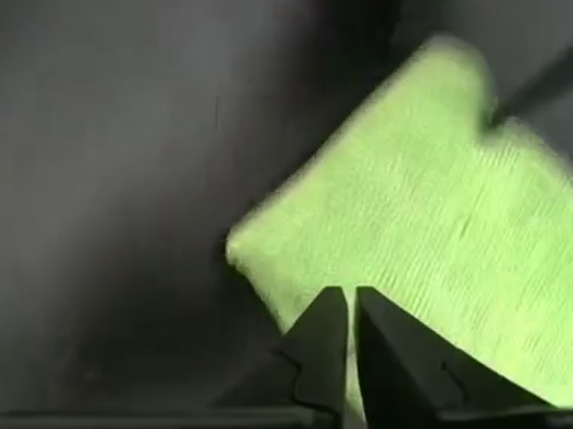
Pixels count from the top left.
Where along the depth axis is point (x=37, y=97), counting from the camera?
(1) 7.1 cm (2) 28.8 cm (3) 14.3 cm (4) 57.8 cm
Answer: (3)
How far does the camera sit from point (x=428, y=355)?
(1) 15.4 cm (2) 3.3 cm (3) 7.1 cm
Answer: (3)
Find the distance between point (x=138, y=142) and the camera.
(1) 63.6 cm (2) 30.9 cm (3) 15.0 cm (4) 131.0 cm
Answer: (3)
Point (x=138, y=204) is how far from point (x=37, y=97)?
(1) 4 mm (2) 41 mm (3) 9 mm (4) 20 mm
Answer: (2)
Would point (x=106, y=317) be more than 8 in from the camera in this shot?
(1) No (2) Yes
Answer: (1)
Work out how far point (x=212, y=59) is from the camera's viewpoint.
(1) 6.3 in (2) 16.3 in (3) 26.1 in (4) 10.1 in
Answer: (1)
